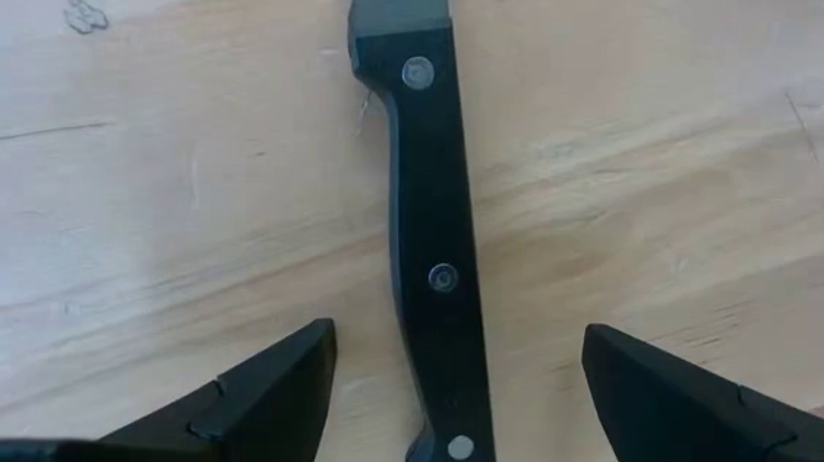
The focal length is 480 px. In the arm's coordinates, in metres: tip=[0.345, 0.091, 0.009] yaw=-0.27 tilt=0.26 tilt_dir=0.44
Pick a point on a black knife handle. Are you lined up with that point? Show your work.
Black knife handle: pixel (433, 266)
Where the gripper would land: (456, 349)
Offset right in the picture ≈ -0.009 m
Offset up in the picture ≈ 0.022 m
Picture right, in the arm's axes = (cos(yaw), sin(yaw)) = (cos(-0.27), sin(-0.27)) = (0.964, -0.267)
Picture up, in the arm's axes = (-sin(yaw), cos(yaw)) = (0.267, 0.964)
Move = offset right * picture right + offset up * picture up = -0.009 * (0.964, -0.267) + 0.022 * (0.267, 0.964) = (-0.003, 0.024) m
Goal = tip + move = (0.345, 0.091) + (-0.003, 0.024) = (0.342, 0.115) m
Length of the move = sqrt((-0.003)^2 + 0.024^2) = 0.024 m
Lined up (within 0.02 m)? 0.024 >= 0.02, so no
